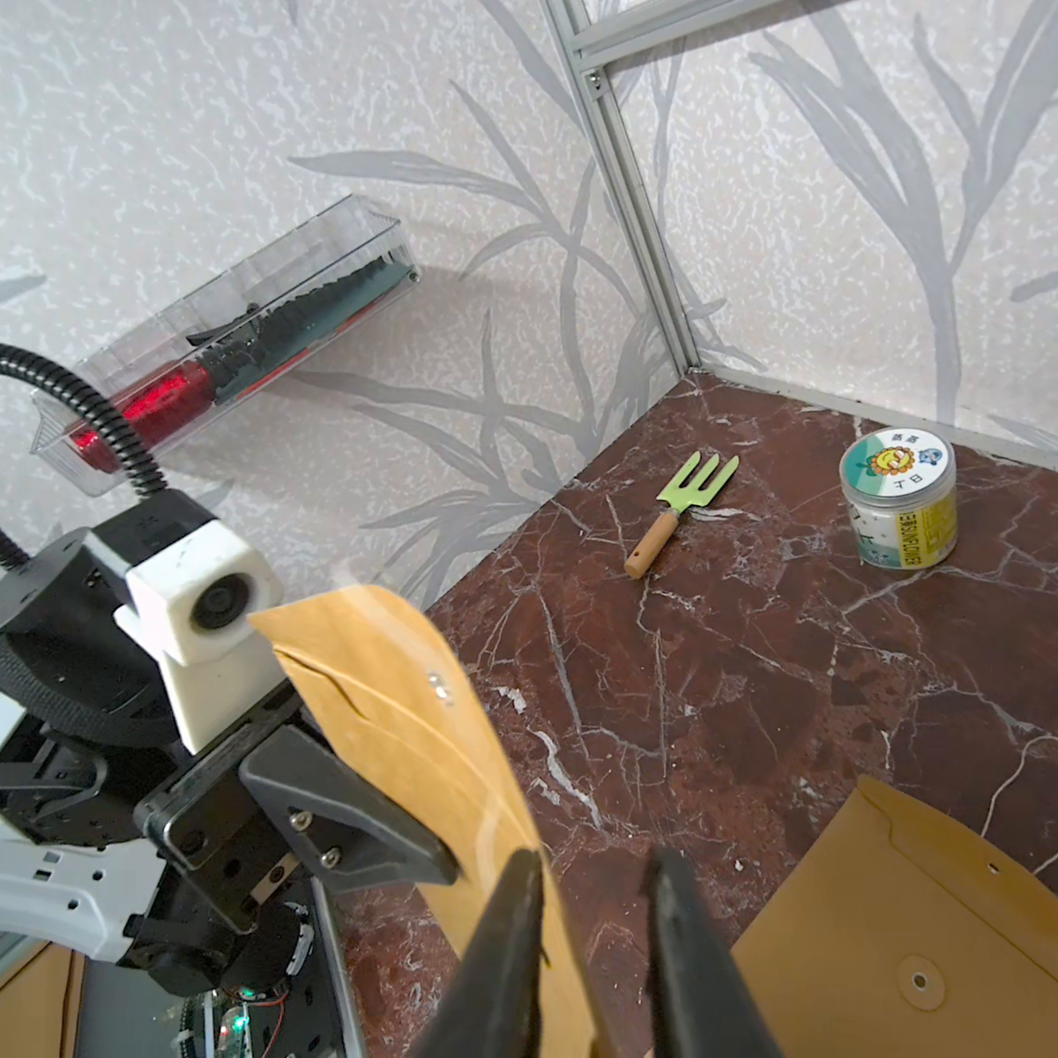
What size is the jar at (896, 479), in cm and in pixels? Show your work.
Real size ≈ 11.2 cm
Edge pixels: (895, 427), (900, 568)
Size in the image = sqrt((900 - 895)^2 + (568 - 427)^2) = 141 px
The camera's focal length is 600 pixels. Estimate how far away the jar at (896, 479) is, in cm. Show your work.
Depth = focal length * real size / size in the image = 600 * 11.2 / 141 = 47.7 cm
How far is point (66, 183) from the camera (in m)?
0.512
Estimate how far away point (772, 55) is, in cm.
52.8
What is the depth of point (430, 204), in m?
0.670
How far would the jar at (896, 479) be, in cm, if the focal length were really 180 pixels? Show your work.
Depth = focal length * real size / size in the image = 180 * 11.2 / 141 = 14.3 cm
